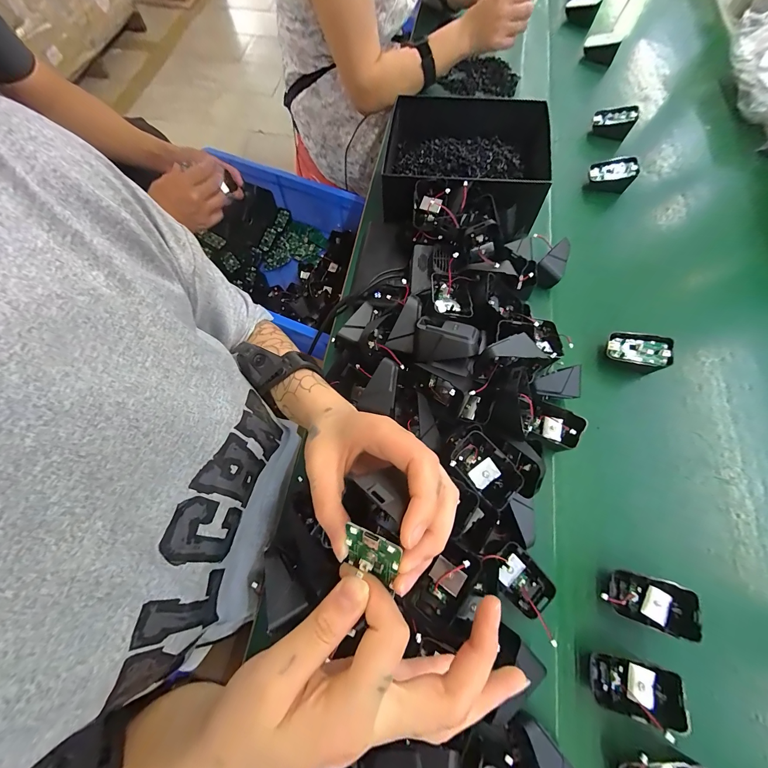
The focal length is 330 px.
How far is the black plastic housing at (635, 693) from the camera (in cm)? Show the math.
Opposite edges: (581, 665), (687, 709)
Real span ≈ 10.4 cm
Span in the image = √((687 − 581)² + (709 − 665)²) = 115 px
Distance from the camera = focal length × real span / span in the image = 330 × 10.4 / 115 = 29.8 cm
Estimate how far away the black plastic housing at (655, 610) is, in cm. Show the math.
Opposite edges: (597, 580), (700, 620)
Real span ≈ 10.7 cm
Span in the image = √((700 − 597)² + (620 − 580)²) = 110 px
Distance from the camera = focal length × real span / span in the image = 330 × 10.7 / 110 = 32.1 cm
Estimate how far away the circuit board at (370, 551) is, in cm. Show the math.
Opposite edges: (345, 540), (398, 569)
Real span ≈ 3.2 cm
Span in the image = √((398 − 345)² + (569 − 540)²) = 60 px
Distance from the camera = focal length × real span / span in the image = 330 × 3.2 / 60 = 17.6 cm
